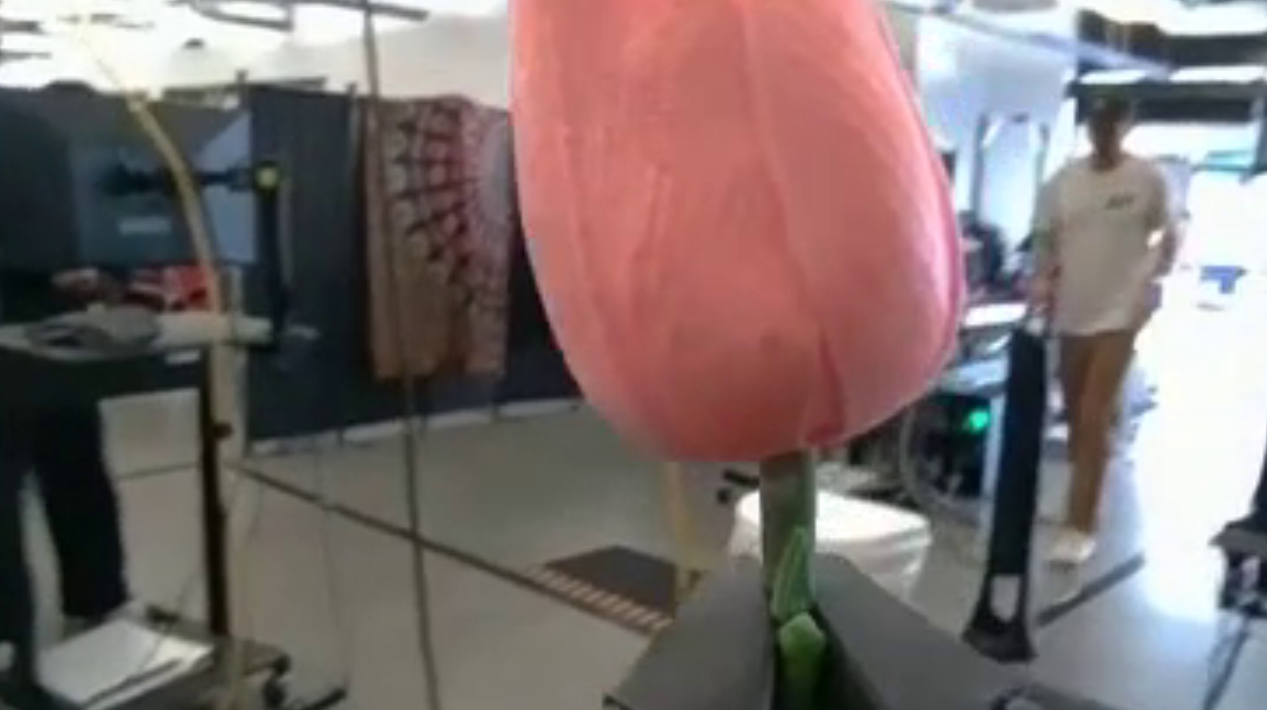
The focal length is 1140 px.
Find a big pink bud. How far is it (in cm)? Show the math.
Location: (733, 141)
Edges: (524, 194), (909, 88)
Apparent size = √((909 - 524)² + (194 - 88)²) = 399 px
Real size ≈ 2.9 cm
Depth = focal length · real size / apparent size = 1140 · 2.9 / 399 = 8.3 cm
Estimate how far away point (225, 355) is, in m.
2.547
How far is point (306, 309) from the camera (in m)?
5.324
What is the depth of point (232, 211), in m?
2.559
